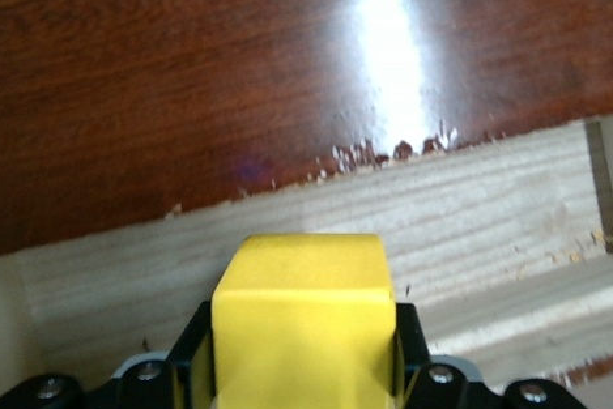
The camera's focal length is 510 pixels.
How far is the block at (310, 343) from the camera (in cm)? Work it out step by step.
Actual size: about 4.9 cm
Edges: (213, 347), (394, 341)
Size in the image = sqrt((394 - 213)^2 + (347 - 341)^2) = 181 px
Depth = focal length * actual size / size in the image = 510 * 4.9 / 181 = 13.8 cm
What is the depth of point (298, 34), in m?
0.165
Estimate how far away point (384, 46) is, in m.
0.170
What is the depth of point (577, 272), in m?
0.265
